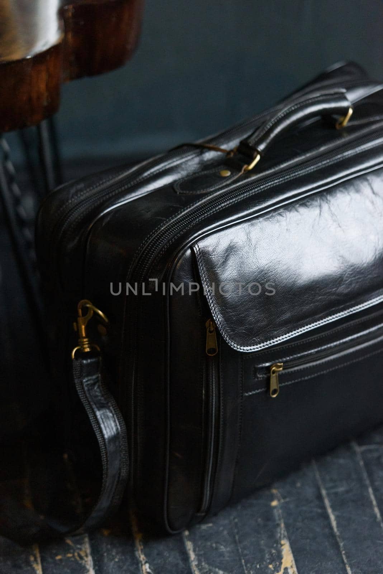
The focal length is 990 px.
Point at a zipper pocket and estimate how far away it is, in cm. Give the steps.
Position in the image: (211, 414)
Opposite edges: (206, 512), (211, 319)
Size in the image = √((211 − 206)² + (512 − 319)²) = 193 px
Actual size ≈ 23.0 cm
Distance from the camera = focal length × actual size ÷ size in the image = 990 × 23.0 ÷ 193 = 118.0 cm
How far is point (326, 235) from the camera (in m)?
1.18
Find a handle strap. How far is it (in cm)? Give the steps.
Position in the image: (104, 434)
Opposite edges: (90, 353), (112, 511)
Size in the image = √((112 − 90)² + (511 − 353)²) = 160 px
Actual size ≈ 19.4 cm
Distance from the camera = focal length × actual size ÷ size in the image = 990 × 19.4 ÷ 160 = 120.0 cm
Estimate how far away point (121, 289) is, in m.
1.15
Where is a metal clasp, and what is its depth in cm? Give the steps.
Position in the image: (83, 327)
Opposite edges: (82, 352), (89, 301)
Size in the image = √((89 − 82)² + (352 − 301)²) = 51 px
Actual size ≈ 6.2 cm
Distance from the camera = focal length × actual size ÷ size in the image = 990 × 6.2 ÷ 51 = 120.4 cm
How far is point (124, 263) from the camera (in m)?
1.15
